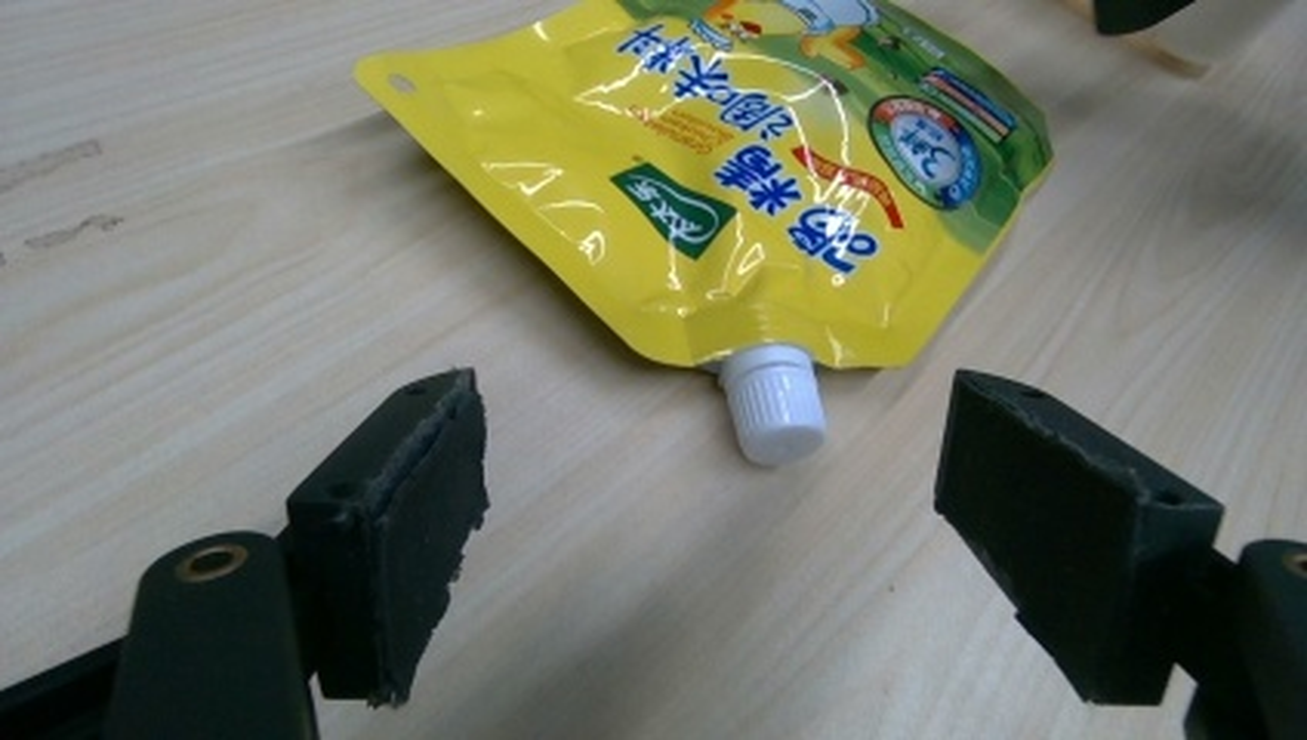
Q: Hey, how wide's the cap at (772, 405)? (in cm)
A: 2.1
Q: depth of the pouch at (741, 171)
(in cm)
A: 18.6
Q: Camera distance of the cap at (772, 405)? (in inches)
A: 5.7
